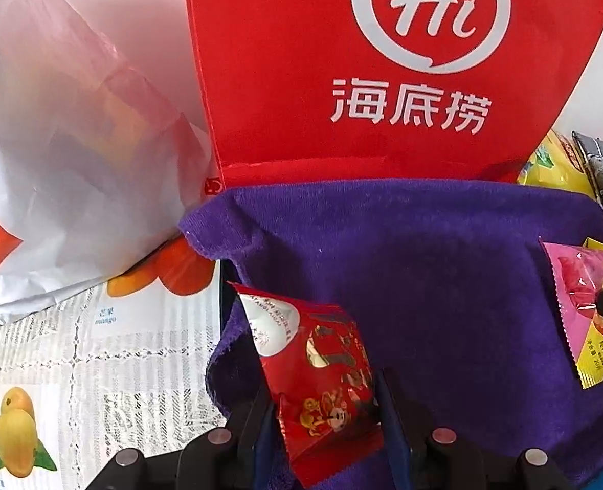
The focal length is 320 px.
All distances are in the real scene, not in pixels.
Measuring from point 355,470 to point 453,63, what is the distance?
21.1 cm

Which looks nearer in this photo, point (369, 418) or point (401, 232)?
point (369, 418)

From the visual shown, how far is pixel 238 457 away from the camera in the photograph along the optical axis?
6.7 centimetres

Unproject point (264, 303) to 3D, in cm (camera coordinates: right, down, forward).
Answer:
(-1.2, 1.8, 9.9)

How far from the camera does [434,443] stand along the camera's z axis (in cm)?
6.3

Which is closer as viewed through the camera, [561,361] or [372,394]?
[372,394]

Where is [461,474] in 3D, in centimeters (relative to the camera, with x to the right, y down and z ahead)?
(3.6, 5.1, 5.0)

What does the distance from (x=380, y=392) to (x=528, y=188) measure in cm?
21.3

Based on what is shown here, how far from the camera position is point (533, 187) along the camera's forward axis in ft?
0.667

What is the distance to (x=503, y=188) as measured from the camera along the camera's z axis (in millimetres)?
198

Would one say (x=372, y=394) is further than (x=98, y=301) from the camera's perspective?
No

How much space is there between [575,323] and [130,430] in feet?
0.907

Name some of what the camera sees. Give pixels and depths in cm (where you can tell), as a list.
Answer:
- white plastic bag [28, 162]
- red paper bag [386, 60]: 13.5 cm
- pink-and-yellow snack packet [586, 300]: 13.5 cm
- purple towel [417, 259]: 19.3 cm
- red snack packet [317, 377]: 9.1 cm

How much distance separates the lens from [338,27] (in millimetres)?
121

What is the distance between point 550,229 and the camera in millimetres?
208

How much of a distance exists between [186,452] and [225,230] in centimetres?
11.3

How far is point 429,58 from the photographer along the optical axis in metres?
0.133

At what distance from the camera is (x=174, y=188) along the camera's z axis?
18.9 centimetres
